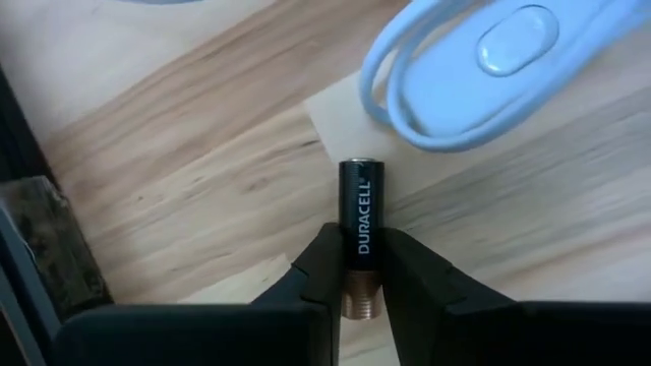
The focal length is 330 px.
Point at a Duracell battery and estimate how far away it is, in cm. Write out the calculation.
Position in the image: (360, 171)
Edges: (361, 159), (361, 318)
Span in the image = 318 − 159 = 159 px
Physical span ≈ 4.4 cm
Distance from the camera = focal length × physical span ÷ span in the image = 330 × 4.4 ÷ 159 = 9.1 cm
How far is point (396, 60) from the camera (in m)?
0.079
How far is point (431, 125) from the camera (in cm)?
7.9
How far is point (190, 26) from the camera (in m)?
0.102
